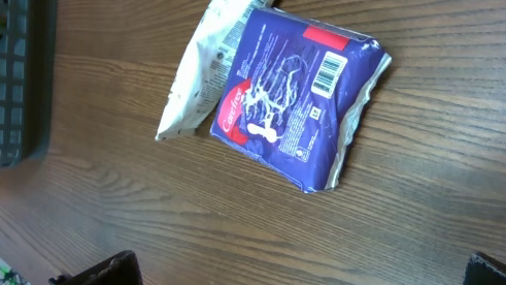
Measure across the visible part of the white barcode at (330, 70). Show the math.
True size ≈ 3.2 cm
Endpoints: (319, 94), (337, 55)
Size in the image = sqrt((337 - 319)^2 + (94 - 55)^2) = 43 px
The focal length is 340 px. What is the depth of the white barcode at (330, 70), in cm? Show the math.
Depth = focal length * true size / size in the image = 340 * 3.2 / 43 = 25.3 cm
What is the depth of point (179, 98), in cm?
34.2
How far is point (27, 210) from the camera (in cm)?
62.8
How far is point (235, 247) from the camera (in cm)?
37.3
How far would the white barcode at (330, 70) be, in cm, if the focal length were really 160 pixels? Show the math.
Depth = focal length * true size / size in the image = 160 * 3.2 / 43 = 11.9 cm
